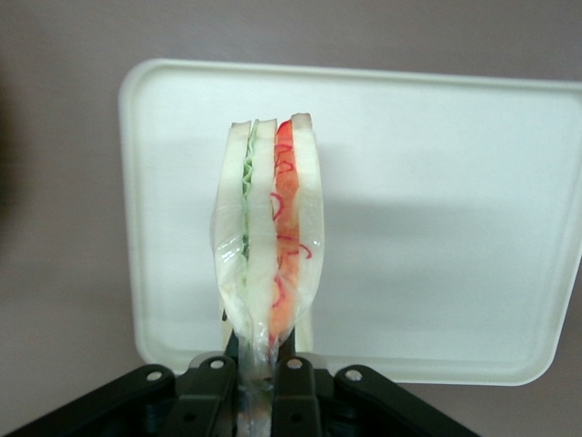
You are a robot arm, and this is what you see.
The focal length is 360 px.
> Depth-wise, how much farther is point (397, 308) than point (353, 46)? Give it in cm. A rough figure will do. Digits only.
5
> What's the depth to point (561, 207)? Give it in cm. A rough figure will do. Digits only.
30
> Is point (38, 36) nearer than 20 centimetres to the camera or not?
Nope.
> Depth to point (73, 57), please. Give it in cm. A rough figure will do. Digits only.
27
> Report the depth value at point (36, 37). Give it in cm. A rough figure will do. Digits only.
27
